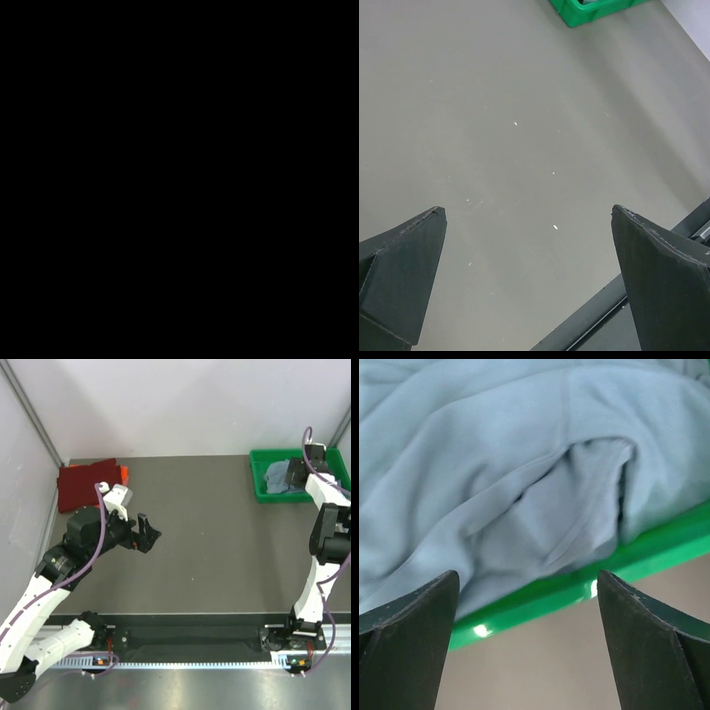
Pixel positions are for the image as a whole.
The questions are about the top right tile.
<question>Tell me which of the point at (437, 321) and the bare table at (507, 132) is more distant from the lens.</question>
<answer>The bare table at (507, 132).</answer>
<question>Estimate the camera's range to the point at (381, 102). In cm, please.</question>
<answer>~43.9 cm.</answer>
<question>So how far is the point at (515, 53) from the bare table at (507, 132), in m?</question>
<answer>~0.168 m.</answer>
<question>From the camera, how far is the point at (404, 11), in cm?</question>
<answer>~50.1 cm.</answer>
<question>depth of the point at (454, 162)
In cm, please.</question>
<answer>~44.2 cm.</answer>
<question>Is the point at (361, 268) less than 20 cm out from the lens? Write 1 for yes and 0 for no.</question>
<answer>1</answer>
